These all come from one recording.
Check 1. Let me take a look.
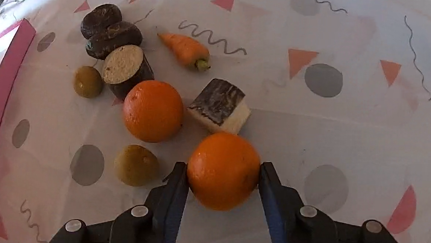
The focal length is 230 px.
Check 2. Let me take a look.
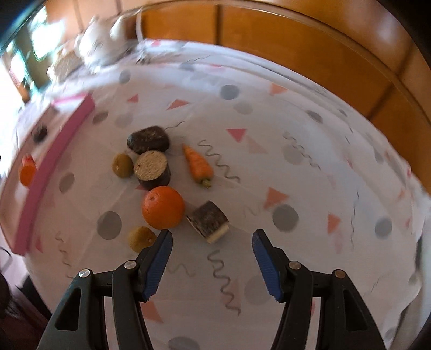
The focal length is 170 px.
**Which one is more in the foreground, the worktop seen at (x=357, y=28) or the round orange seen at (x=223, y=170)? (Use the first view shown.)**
round orange

